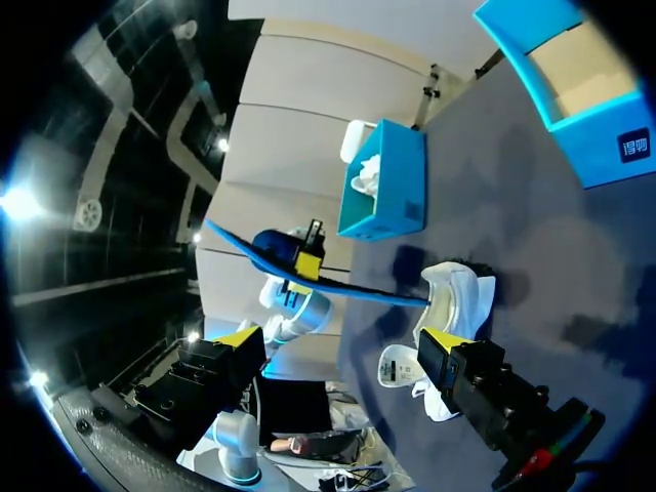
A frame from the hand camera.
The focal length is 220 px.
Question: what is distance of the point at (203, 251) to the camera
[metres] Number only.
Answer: 1.55

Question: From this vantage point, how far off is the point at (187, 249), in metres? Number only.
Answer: 4.79

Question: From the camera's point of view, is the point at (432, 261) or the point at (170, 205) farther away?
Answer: point at (170, 205)

